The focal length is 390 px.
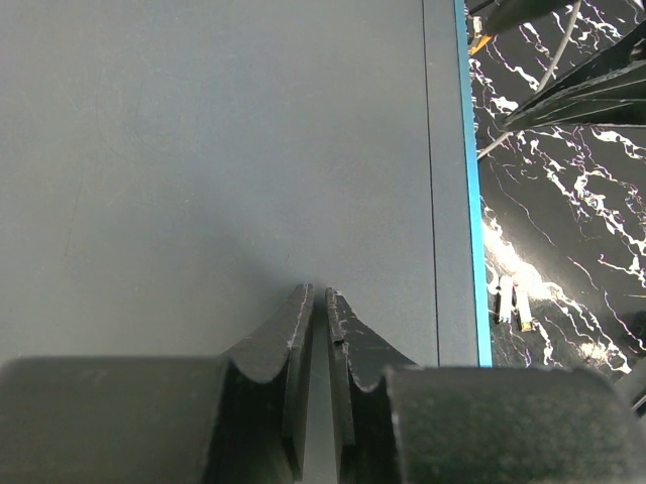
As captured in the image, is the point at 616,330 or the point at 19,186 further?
the point at 616,330

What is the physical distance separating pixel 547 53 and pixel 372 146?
0.525 m

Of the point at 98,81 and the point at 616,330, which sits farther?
the point at 616,330

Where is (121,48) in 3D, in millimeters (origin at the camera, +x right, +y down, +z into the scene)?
(-97, -94, 187)

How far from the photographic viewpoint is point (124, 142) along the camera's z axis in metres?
0.174

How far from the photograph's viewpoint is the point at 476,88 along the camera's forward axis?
0.536 m

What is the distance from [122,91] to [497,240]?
451mm

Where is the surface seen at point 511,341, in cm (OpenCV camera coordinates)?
(22.8, 11.7, 47.7)

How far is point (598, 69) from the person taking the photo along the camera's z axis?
7.44 inches

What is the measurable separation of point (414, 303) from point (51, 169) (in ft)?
0.540

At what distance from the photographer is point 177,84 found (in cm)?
18.2

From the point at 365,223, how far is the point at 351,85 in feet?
0.221

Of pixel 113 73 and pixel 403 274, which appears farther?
pixel 113 73

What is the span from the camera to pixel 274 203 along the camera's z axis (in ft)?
0.545

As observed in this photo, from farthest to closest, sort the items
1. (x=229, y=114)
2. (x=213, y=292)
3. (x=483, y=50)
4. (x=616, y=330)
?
(x=483, y=50) > (x=616, y=330) > (x=229, y=114) > (x=213, y=292)

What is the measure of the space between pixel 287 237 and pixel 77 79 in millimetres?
127

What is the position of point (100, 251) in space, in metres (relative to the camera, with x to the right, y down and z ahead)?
(-0.092, 0.002, 0.160)

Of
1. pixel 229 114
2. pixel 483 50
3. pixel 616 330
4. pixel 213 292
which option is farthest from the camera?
pixel 483 50

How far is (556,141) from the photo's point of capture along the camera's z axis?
1.716ft

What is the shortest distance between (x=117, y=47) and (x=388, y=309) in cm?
17.6

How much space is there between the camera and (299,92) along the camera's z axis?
0.180 m

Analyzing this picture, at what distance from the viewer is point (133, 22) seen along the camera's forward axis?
191 millimetres

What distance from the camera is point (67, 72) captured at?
183mm
